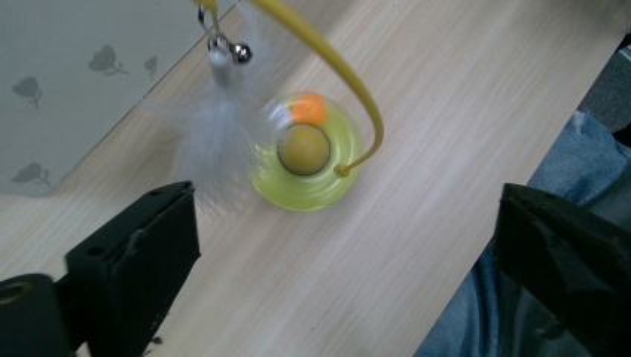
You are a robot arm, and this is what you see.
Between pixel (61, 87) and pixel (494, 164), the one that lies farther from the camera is pixel (494, 164).
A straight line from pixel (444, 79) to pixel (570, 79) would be 134 millimetres long.
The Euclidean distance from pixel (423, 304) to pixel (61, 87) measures 311 millimetres.
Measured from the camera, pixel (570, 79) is 320 millimetres away.
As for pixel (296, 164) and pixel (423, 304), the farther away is pixel (423, 304).
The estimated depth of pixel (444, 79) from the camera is 305 millimetres.
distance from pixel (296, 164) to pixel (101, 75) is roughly 142 millimetres
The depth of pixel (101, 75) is 211 millimetres.
